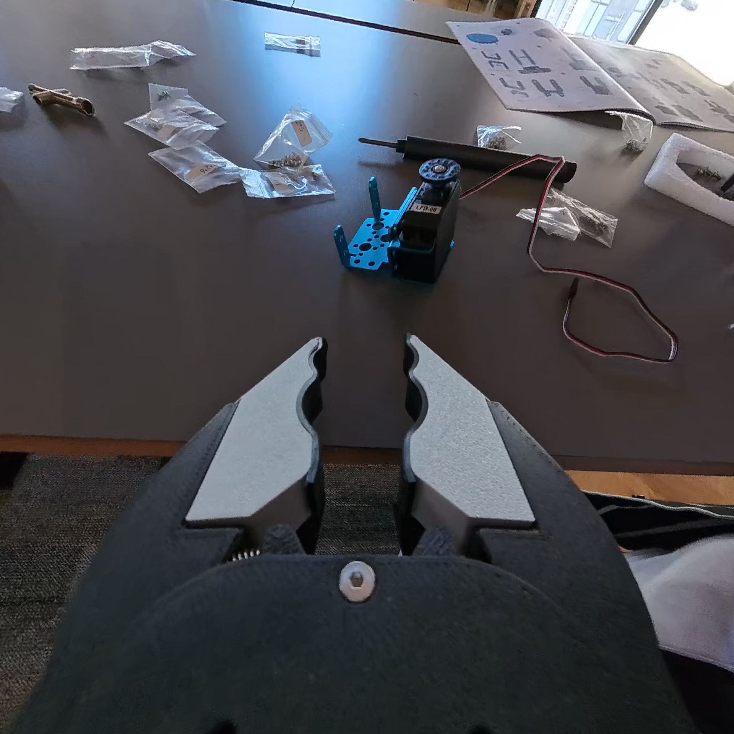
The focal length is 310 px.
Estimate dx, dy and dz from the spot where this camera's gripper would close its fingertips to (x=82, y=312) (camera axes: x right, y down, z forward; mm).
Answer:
(-143, -13, 2)

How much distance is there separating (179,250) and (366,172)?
157mm

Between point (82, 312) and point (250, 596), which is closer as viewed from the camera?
point (250, 596)

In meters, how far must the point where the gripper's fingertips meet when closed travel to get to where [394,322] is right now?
0.03

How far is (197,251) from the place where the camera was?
0.18 meters

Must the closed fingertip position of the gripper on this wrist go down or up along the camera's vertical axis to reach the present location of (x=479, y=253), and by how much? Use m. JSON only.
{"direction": "up", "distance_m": 0.066}

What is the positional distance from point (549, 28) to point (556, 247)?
52.2 cm

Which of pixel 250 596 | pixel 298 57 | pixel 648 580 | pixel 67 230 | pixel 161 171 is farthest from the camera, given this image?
pixel 298 57

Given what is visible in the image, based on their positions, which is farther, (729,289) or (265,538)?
(729,289)

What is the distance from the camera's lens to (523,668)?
0.04 metres

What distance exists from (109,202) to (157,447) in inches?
6.63

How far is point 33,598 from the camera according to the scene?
34.19 inches

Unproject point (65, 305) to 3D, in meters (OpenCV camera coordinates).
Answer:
(-0.153, -0.031, 0.156)

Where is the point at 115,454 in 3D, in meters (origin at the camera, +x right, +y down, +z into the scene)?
(-0.111, 0.039, 0.135)

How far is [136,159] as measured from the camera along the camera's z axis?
0.721ft

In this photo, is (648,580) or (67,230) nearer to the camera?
(648,580)

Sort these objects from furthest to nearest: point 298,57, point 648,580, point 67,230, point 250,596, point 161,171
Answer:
point 298,57 → point 161,171 → point 67,230 → point 648,580 → point 250,596

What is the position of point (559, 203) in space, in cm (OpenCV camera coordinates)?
(15.9, -13.5, 25.5)

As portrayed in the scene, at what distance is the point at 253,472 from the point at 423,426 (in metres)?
0.04

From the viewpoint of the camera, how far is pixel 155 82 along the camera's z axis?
0.28m

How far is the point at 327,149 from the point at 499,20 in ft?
1.70

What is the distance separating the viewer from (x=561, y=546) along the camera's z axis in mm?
58

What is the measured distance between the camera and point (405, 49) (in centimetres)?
40.2

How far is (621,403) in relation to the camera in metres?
0.17

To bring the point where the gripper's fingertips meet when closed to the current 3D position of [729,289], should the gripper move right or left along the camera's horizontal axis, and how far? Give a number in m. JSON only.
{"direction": "right", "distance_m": 0.278}

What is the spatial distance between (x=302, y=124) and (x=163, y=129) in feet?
0.35

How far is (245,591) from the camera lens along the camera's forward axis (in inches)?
1.93
